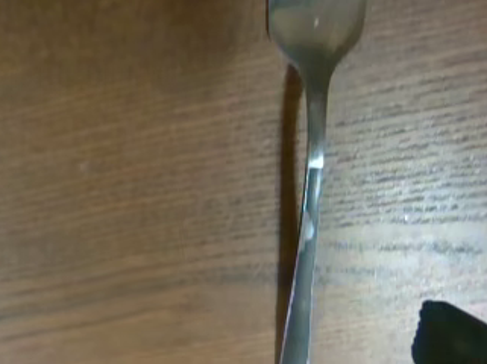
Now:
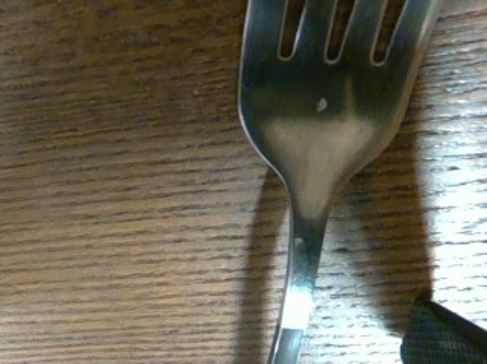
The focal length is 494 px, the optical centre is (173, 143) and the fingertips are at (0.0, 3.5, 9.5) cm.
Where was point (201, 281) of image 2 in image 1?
[254, 157]
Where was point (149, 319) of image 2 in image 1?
[221, 192]
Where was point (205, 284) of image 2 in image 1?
[256, 159]
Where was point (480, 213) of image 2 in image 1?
[421, 87]
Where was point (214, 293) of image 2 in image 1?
[262, 166]
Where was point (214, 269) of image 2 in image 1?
[261, 146]
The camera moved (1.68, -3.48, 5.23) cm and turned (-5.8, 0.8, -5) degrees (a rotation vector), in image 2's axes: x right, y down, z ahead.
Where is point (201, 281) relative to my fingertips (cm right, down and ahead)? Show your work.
In image 1: (254, 157)
Lens distortion: small
Corrected for the turn = (254, 157) rotated by (5.8, -0.8, 5) degrees = (248, 114)
Shift in y = 114 - 281 = -167 px
Pixels from centre = 114 - 143 = -29 px
Depth = (focal length * move down - pixels from centre * move ahead) / shift = (494 * (-3.48) - (-29) * 5.23) / (-167) = (-1719.12 - (-151.67)) / (-167) = -1567.45 / (-167) = 9.4 cm
Right of the camera = (x - centre x) * depth / focal length = (201 - 173) * 9.4 / 494 = 0.5 cm
Down from the camera = (y - centre y) * depth / focal length = (281 - 143) * 9.4 / 494 = 2.6 cm
Offset = (right, down, depth) - fingertips = (0.5, 2.6, 9.4) - (0.0, 3.5, 9.5) = (0.5, -0.9, -0.1) cm
Would the fingertips close on that exact spot? yes
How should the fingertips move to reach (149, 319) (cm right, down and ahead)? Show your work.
In image 1: (221, 192)
Lens distortion: small
Corrected for the turn = (221, 192) rotated by (5.8, -0.8, 5) degrees = (212, 146)
Shift in y = 146 - 319 = -173 px
Pixels from centre = 146 - 143 = 3 px
Depth = (focal length * move down - pixels from centre * move ahead) / shift = (494 * (-3.48) - 3 * 5.23) / (-173) = (-1719.12 - 15.69) / (-173) = -1734.81 / (-173) = 10.0 cm
Right of the camera = (x - centre x) * depth / focal length = (149 - 173) * 10.0 / 494 = -0.5 cm
Down from the camera = (y - centre y) * depth / focal length = (319 - 143) * 10.0 / 494 = 3.6 cm
Offset = (right, down, depth) - fingertips = (-0.5, 3.6, 10.0) - (0.0, 3.5, 9.5) = (-0.5, 0.1, 0.5) cm
Would the fingertips close on that exact spot? maybe
